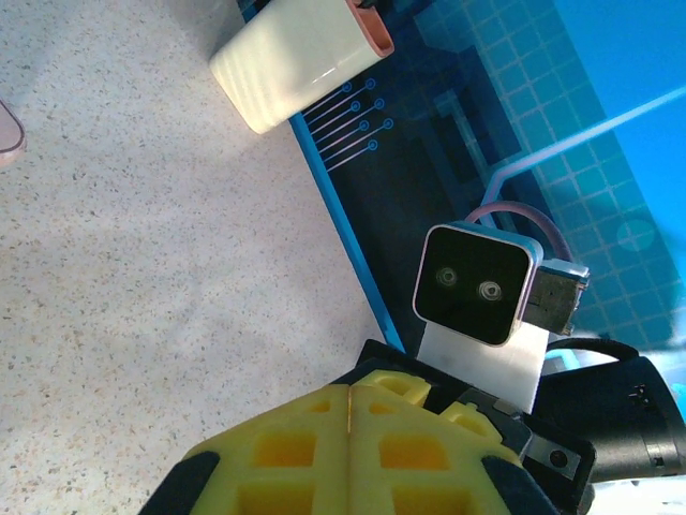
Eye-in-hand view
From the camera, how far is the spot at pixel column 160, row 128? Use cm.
43.1 centimeters.
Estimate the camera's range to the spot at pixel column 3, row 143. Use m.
0.211 meters.
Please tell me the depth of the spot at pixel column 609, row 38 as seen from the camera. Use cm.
54.4 centimeters.
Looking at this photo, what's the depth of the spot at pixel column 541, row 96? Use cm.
58.7 centimeters.
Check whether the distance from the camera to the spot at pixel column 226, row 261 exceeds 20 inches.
No.
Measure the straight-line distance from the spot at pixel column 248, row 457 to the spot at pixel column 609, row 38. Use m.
0.683 meters.
